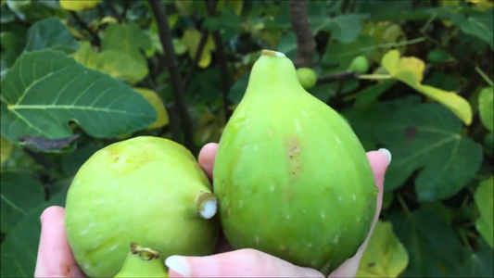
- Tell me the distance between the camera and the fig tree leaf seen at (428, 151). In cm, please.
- about 71.0 centimeters
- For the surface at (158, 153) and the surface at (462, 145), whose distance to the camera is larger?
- the surface at (462, 145)
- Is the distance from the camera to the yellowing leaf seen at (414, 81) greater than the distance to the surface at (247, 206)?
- yes
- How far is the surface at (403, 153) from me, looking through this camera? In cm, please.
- about 71.4 centimeters
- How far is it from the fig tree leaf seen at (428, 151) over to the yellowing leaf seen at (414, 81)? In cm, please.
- about 10.7 centimeters
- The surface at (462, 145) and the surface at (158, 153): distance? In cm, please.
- about 37.2 centimeters
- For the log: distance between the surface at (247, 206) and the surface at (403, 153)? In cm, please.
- about 33.7 centimeters
